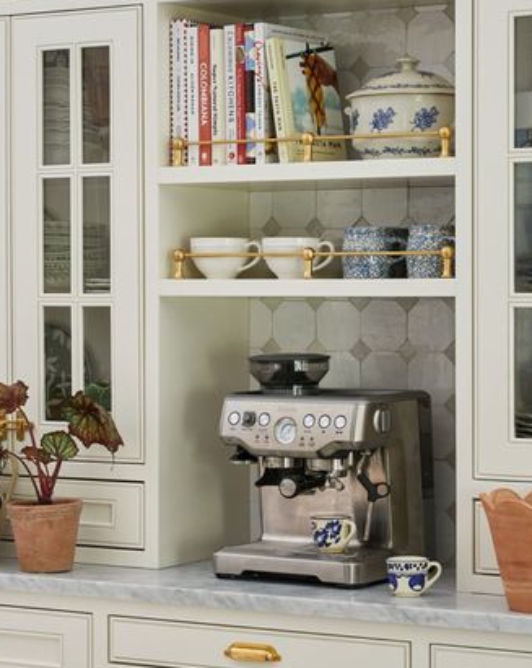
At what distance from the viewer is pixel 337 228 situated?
385cm

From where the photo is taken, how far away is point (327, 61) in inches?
143

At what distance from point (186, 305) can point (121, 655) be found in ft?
2.55

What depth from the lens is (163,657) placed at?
11.1ft

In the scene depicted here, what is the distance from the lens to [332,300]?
3.84 meters

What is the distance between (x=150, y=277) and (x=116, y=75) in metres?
0.44

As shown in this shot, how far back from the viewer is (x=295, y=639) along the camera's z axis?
3.23 m

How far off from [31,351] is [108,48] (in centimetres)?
68

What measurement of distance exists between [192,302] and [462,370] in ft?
2.33

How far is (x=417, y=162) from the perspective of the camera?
336 cm

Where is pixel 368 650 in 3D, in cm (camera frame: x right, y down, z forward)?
(19, 60, 316)

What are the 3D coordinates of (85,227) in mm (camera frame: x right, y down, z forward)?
(-393, -232, 3702)

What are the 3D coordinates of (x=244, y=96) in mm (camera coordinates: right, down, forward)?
(-44, -494, 3557)

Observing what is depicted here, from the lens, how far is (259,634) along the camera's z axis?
327 cm

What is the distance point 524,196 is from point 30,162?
115 centimetres

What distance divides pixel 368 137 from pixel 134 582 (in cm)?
102

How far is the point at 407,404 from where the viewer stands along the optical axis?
347 centimetres

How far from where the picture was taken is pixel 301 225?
12.8 ft
